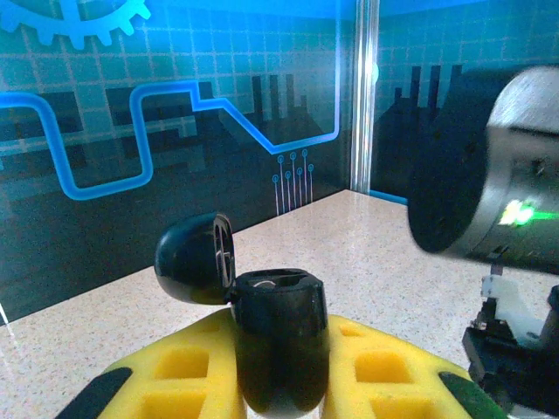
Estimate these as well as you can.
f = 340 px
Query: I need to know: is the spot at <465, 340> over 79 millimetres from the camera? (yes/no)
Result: Yes
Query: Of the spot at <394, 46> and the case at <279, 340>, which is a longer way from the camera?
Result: The spot at <394, 46>
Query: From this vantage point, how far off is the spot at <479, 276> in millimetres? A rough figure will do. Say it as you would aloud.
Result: Five hundred eleven millimetres
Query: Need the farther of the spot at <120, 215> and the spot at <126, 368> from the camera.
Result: The spot at <120, 215>
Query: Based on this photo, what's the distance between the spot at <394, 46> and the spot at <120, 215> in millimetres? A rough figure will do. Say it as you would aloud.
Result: Six hundred seventy-three millimetres
